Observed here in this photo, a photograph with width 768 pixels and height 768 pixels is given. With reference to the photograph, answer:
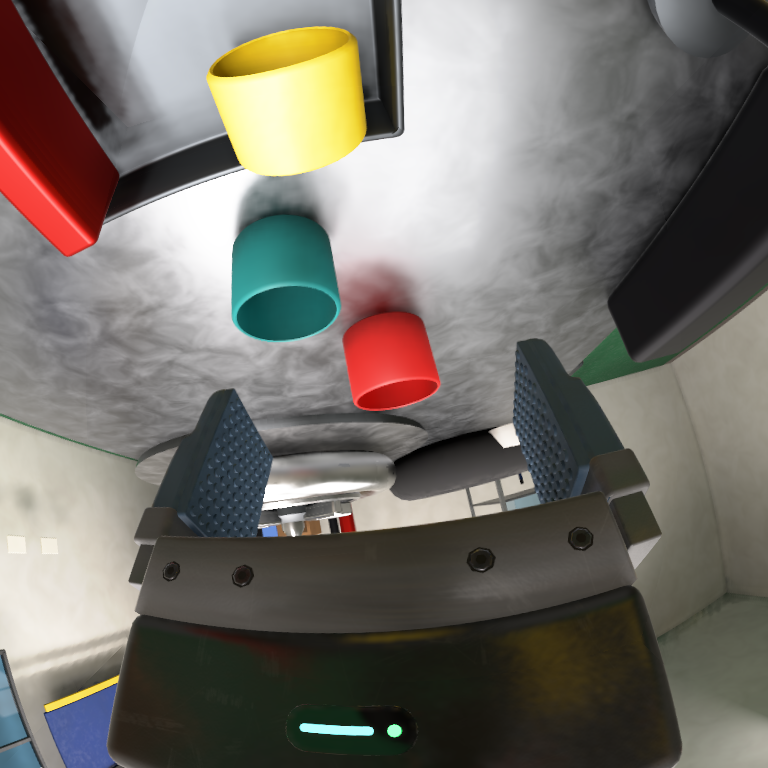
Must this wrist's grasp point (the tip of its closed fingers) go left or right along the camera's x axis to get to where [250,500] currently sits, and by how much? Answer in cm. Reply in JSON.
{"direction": "left", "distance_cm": 4.4}

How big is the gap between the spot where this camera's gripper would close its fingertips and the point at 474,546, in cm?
7.6

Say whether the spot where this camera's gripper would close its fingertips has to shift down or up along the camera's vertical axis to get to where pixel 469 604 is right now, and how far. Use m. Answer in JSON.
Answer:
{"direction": "down", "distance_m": 0.026}

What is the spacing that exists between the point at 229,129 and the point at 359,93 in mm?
64

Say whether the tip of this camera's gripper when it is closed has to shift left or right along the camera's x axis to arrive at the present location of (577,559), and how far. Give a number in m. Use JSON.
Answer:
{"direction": "right", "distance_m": 0.033}

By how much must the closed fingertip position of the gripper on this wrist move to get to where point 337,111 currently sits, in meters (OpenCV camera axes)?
(-0.019, -0.129, 0.006)

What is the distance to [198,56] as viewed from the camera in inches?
5.19

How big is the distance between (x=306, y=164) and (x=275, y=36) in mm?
85

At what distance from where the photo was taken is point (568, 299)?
0.508 meters

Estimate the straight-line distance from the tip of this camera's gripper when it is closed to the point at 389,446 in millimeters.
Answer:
996

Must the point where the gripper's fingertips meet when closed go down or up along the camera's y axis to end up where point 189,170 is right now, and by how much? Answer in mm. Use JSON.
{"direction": "up", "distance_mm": 133}

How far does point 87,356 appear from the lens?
14.61 inches

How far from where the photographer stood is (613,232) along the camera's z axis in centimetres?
36.2

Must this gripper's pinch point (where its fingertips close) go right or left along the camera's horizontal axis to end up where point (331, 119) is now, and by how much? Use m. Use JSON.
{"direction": "left", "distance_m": 0.022}

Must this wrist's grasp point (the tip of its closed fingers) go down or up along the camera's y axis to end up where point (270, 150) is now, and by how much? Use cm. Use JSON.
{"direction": "up", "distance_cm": 11.5}

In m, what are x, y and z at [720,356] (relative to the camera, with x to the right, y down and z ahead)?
(4.702, -0.384, 3.826)

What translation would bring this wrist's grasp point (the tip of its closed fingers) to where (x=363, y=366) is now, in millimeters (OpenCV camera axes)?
(-22, -28, 304)

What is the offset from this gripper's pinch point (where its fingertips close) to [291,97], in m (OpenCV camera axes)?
(-0.036, -0.125, -0.010)

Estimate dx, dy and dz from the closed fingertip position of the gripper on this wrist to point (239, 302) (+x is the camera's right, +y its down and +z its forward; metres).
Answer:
(-0.101, -0.066, 0.121)

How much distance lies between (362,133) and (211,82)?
0.080 meters
